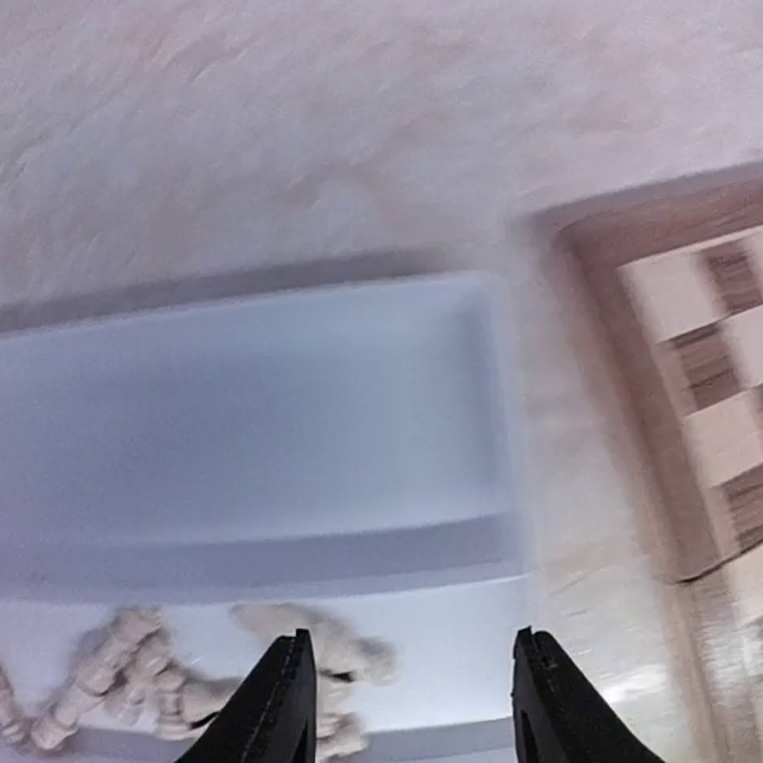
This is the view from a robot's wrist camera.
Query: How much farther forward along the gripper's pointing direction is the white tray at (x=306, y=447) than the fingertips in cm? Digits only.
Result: 11.8
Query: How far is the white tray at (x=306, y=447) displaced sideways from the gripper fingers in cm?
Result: left 3.9
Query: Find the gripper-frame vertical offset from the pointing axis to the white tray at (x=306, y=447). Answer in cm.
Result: down 3.0
